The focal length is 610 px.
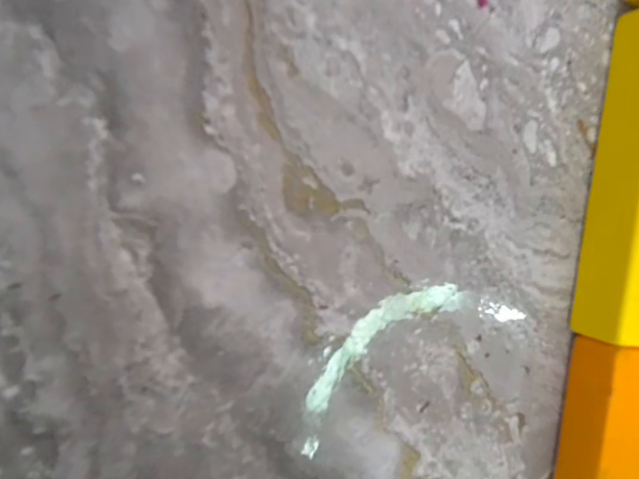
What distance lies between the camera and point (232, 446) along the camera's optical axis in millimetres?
101

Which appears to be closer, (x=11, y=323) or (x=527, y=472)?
(x=11, y=323)

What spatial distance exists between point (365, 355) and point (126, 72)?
0.055m

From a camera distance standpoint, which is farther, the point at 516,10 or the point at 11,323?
the point at 516,10

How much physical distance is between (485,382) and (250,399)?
0.046 metres

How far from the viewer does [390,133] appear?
0.346 ft

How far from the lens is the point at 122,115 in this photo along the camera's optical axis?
0.305 ft

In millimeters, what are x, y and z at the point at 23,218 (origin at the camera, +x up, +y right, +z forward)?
(2, -39, 90)

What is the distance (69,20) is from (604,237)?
0.312 ft

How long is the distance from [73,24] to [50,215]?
0.024 meters

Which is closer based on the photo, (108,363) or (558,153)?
(108,363)

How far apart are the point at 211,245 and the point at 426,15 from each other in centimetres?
5.1

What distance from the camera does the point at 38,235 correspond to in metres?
0.091

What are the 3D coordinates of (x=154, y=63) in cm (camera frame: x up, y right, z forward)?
(2.3, -2.2, 9.4)

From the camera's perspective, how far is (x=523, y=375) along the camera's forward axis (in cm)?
11.8

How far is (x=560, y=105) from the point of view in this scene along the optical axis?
0.116 metres

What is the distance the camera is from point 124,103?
0.093 metres

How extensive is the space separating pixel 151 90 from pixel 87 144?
11mm

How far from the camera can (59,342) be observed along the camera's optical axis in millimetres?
92

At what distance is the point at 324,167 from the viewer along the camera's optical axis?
0.102 meters

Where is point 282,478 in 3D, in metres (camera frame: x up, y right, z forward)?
(-0.039, -0.006, 0.104)
